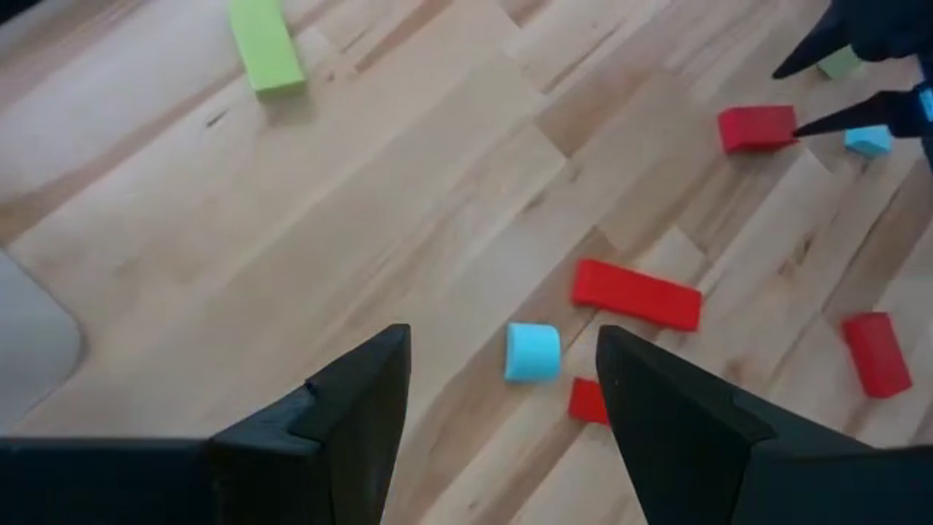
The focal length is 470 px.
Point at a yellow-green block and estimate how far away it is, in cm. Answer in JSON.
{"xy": [257, 21], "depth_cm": 27.7}
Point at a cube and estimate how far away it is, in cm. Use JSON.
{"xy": [869, 140], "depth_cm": 38.7}
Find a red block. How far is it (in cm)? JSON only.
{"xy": [614, 289], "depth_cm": 31.2}
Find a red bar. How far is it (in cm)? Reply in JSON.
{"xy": [588, 406], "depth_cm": 29.7}
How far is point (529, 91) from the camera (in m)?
0.329
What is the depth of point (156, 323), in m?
0.255
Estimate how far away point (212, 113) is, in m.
0.275
